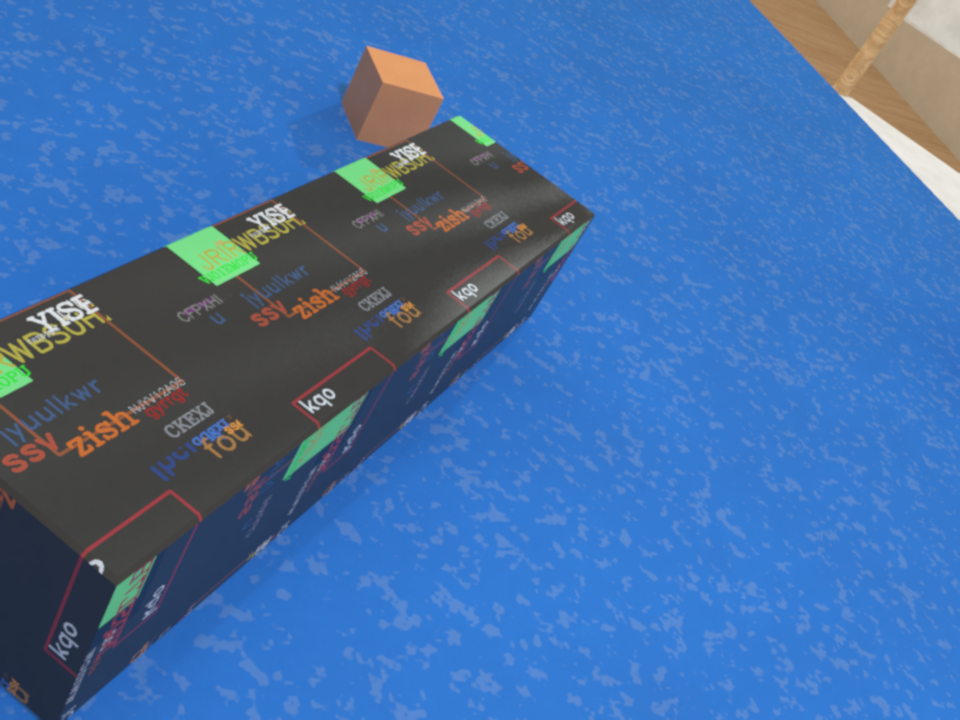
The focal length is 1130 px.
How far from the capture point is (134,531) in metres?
0.169

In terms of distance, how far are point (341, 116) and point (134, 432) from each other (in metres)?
0.222

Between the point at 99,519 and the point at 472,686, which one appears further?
the point at 472,686

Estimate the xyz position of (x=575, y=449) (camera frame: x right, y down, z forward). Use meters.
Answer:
(0.026, 0.024, 0.306)

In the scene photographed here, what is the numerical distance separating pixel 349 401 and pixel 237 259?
0.134ft

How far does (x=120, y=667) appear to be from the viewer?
0.637 ft

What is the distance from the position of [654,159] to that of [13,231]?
29.1 centimetres

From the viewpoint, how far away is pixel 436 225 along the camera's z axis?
0.276 meters

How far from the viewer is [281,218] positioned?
0.812 ft

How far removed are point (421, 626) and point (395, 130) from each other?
7.72 inches

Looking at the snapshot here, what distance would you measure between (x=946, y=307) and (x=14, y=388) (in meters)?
0.442

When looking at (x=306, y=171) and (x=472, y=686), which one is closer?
(x=472, y=686)

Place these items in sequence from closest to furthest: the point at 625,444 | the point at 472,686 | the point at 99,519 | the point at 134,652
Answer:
the point at 99,519
the point at 134,652
the point at 472,686
the point at 625,444

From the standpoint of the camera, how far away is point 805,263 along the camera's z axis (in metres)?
0.476

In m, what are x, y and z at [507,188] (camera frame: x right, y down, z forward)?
(0.007, -0.047, 0.308)

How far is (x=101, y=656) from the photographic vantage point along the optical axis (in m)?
0.179

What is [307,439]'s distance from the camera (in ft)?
0.663

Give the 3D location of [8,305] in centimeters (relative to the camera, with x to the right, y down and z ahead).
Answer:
(-10.4, -1.2, 25.0)

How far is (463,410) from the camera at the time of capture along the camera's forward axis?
0.971ft

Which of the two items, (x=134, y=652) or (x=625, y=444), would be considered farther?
(x=625, y=444)

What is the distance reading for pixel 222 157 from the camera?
33.2 cm

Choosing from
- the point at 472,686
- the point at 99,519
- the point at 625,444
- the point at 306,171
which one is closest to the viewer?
the point at 99,519

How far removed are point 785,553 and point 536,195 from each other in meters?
0.122
